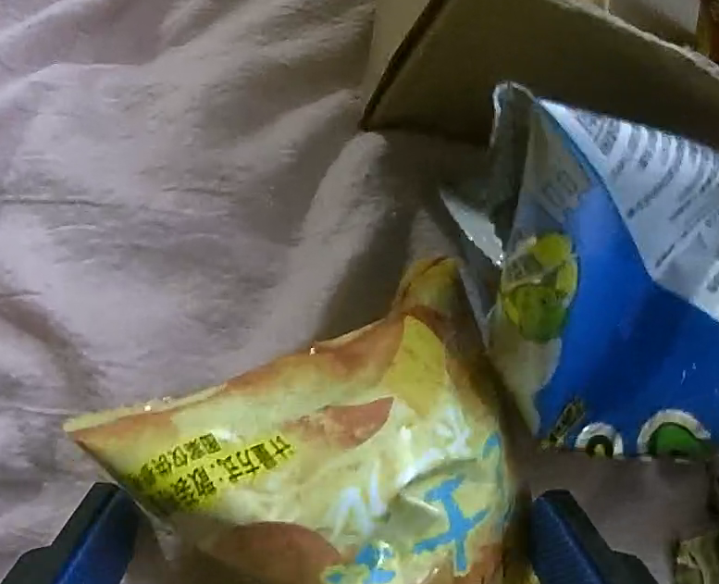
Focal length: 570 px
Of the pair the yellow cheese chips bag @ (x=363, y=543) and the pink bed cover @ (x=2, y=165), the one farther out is the pink bed cover.
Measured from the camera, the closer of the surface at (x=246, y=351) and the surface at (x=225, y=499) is the surface at (x=225, y=499).
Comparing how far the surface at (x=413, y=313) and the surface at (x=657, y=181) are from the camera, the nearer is the surface at (x=657, y=181).
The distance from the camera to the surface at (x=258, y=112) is 15cm.
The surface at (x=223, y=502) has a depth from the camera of 8cm.
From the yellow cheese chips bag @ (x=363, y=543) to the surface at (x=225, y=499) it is 2cm.
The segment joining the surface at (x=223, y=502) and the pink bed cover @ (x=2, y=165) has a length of 11cm.
